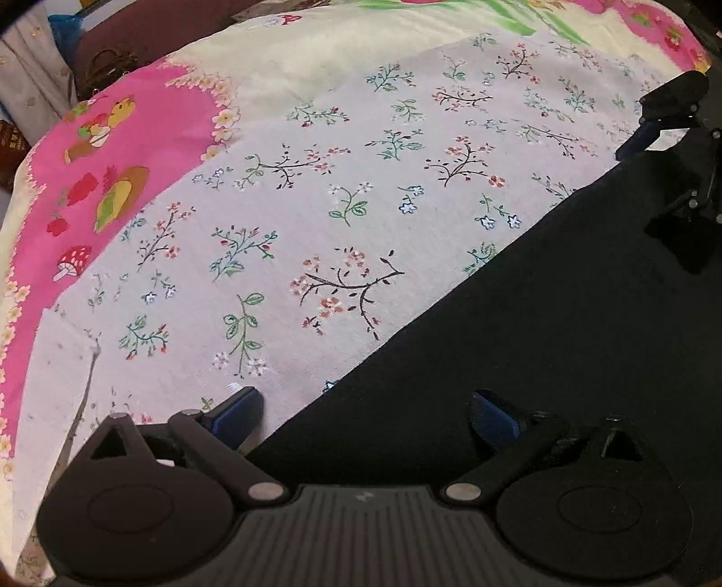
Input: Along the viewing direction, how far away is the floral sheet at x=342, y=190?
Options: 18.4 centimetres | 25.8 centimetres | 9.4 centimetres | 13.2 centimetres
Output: 18.4 centimetres
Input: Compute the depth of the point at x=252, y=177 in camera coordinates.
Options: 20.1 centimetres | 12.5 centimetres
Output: 20.1 centimetres
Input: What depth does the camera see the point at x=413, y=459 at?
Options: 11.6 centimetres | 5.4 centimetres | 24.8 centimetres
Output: 11.6 centimetres
